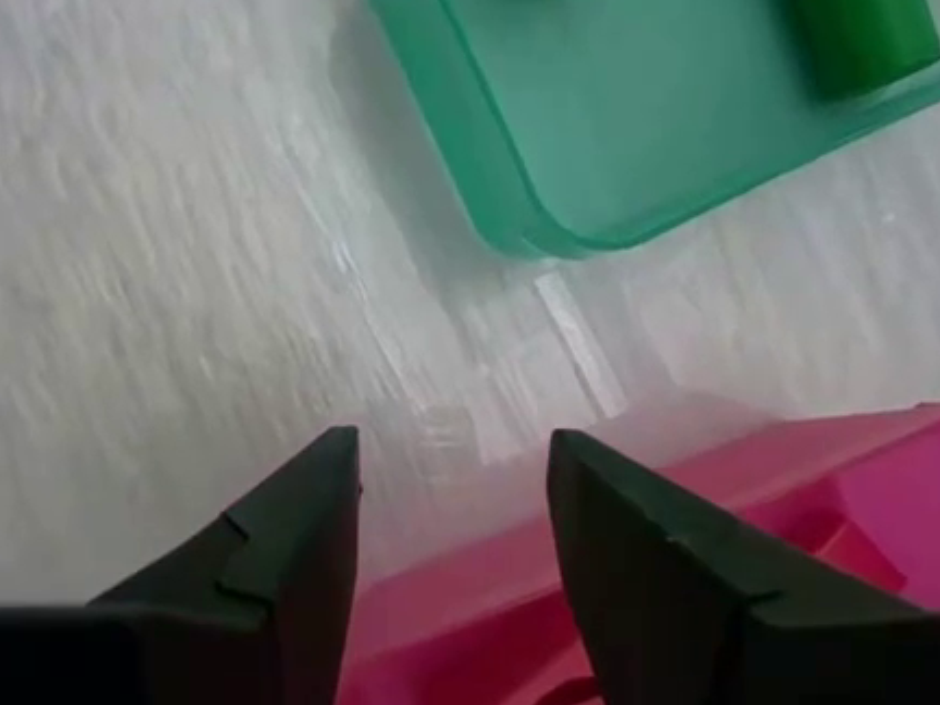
To line the gripper up with the green tray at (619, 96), it needs to move six centimetres right.
In the wrist camera image, the vertical offset of the green tray from the gripper's pointing line is five centimetres up.
Depth-wise, along the approach, the green tray lies in front of the fingers by fifteen centimetres.
